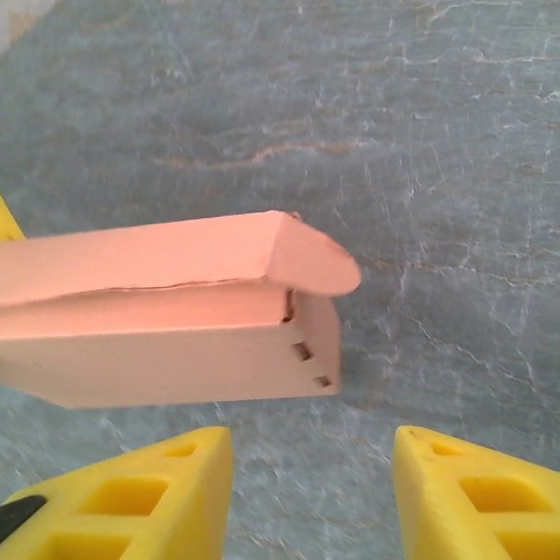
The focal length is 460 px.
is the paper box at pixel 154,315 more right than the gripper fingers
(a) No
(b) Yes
(a) No

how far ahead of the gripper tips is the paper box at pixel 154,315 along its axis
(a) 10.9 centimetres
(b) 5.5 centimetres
(b) 5.5 centimetres

